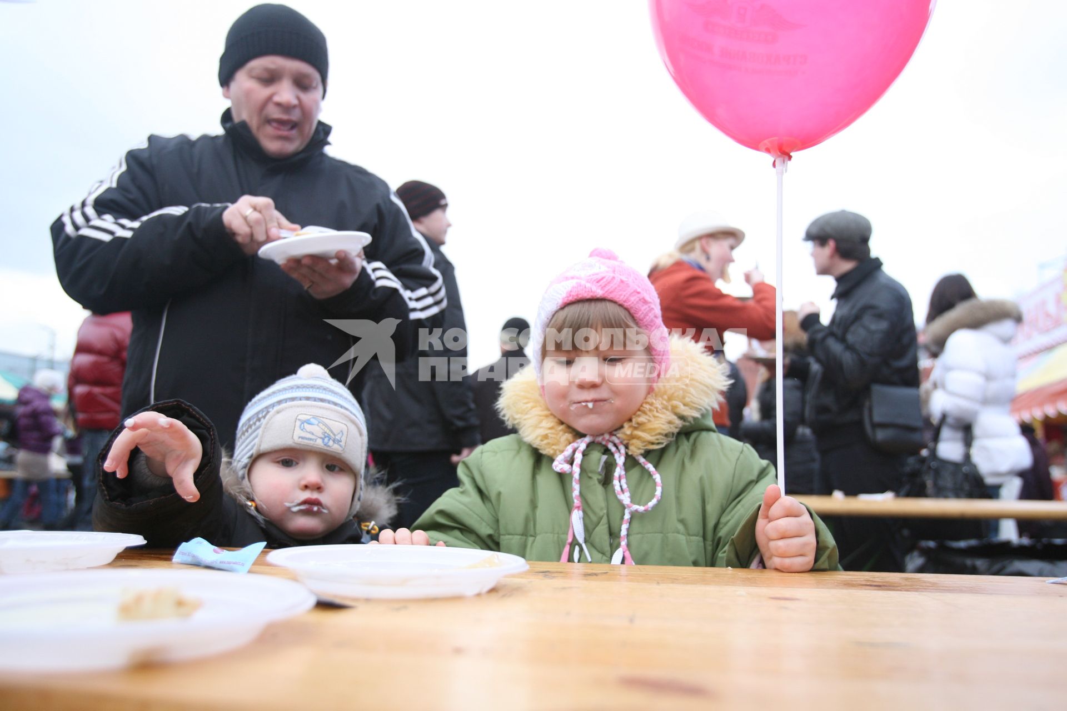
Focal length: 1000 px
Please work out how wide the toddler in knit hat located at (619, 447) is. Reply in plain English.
About 0.37 meters.
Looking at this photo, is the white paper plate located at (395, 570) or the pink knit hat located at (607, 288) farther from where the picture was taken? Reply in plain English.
The pink knit hat is more distant.
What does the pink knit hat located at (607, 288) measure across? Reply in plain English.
Roughly 0.16 meters.
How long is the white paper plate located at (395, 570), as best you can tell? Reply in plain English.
Best guess, 0.20 meters.
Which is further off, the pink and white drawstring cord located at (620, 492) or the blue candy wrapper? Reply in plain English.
The pink and white drawstring cord, it's more distant.
